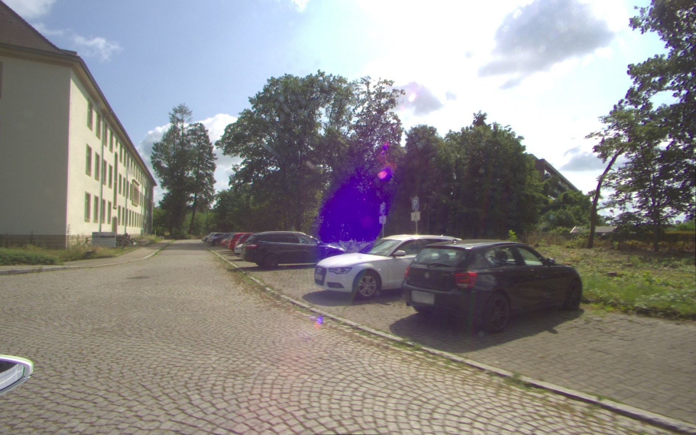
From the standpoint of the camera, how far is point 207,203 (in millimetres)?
77882

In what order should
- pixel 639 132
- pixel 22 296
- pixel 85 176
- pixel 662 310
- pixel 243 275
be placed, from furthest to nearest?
pixel 639 132 > pixel 85 176 > pixel 243 275 > pixel 22 296 > pixel 662 310

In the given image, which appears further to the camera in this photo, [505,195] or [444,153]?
[444,153]

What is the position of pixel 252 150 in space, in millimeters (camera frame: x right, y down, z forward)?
(-13777, -10174, 51279)

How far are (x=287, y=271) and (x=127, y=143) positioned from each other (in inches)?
1587

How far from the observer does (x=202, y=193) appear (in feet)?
258

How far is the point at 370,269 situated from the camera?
348 inches

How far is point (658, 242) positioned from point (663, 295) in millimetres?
28097

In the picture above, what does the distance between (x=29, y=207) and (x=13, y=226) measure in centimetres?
135

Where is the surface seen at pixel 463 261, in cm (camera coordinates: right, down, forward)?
(200, 63, 621)

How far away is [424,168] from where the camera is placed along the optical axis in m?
60.4

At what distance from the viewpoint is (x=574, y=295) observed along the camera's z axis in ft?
23.7

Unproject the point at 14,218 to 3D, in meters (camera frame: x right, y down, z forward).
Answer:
(-20.65, -0.35, 22.00)

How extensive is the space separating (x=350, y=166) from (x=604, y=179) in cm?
2686

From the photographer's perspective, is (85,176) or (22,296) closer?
(22,296)

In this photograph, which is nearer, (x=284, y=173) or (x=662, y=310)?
(x=662, y=310)

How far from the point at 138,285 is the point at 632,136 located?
38534 millimetres

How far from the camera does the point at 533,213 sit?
53.3 metres

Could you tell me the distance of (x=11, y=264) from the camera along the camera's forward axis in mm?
14485

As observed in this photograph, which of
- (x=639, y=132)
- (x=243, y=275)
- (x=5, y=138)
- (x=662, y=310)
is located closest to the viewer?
(x=662, y=310)

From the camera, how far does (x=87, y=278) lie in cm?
1116

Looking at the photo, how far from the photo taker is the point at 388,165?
5653 cm

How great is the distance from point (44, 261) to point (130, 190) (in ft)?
119
